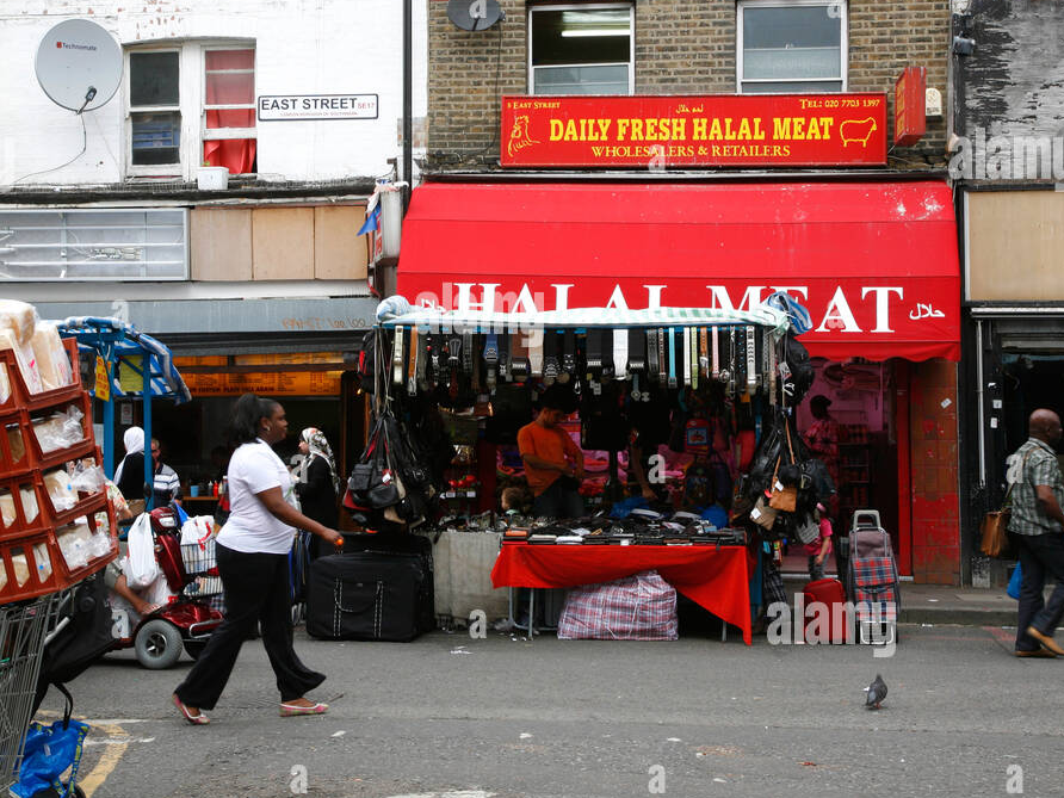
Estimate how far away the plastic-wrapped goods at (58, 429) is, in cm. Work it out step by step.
Edge pixels: (34, 433), (82, 413)
Physical size: about 20.1 cm
Size in the image = sqrt((82 - 34)^2 + (433 - 413)^2) = 52 px
Focal length: about 1340 px
Distance = focal length * physical size / size in the image = 1340 * 20.1 / 52 = 518.0 cm
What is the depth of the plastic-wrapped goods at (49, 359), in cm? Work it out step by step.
Edge pixels: (39, 321), (61, 386)
Physical size: about 26.7 cm
Size in the image = sqrt((61 - 39)^2 + (386 - 321)^2) = 69 px
Distance = focal length * physical size / size in the image = 1340 * 26.7 / 69 = 518.5 cm
